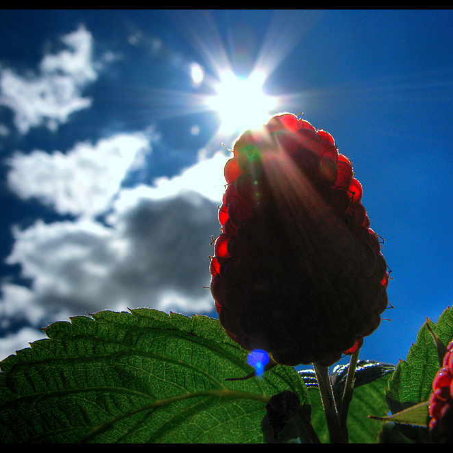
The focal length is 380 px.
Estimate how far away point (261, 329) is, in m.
0.04
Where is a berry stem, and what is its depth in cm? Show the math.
Position in the image: (347, 394)
Edge pixels: (346, 441), (357, 350)
Span in the image = sqrt((357 - 346)^2 + (441 - 350)^2) = 92 px
True span ≈ 1.0 cm
Distance = focal length * true span / span in the image = 380 * 1.0 / 92 = 4.1 cm
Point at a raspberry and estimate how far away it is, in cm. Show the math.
Position in the image: (296, 248)
Edge pixels: (278, 115), (310, 362)
Span in the image = sqrt((310 - 278)^2 + (362 - 115)^2) = 249 px
True span ≈ 2.5 cm
Distance = focal length * true span / span in the image = 380 * 2.5 / 249 = 3.8 cm
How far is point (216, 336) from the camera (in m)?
0.05
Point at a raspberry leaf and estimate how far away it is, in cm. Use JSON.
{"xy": [127, 385], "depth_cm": 4.4}
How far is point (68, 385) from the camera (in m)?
0.04
